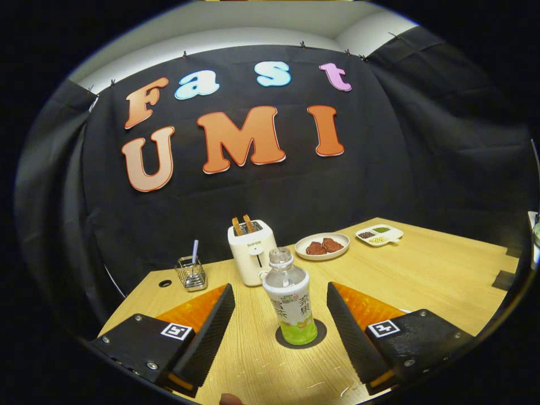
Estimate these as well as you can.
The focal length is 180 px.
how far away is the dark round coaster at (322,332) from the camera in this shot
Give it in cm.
22.8 cm.
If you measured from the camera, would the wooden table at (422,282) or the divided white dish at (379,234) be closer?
The wooden table.
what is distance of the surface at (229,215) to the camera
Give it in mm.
697 mm.
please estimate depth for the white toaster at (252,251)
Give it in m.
0.409 m.
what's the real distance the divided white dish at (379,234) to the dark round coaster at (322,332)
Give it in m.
0.447 m.
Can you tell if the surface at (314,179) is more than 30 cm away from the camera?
Yes.
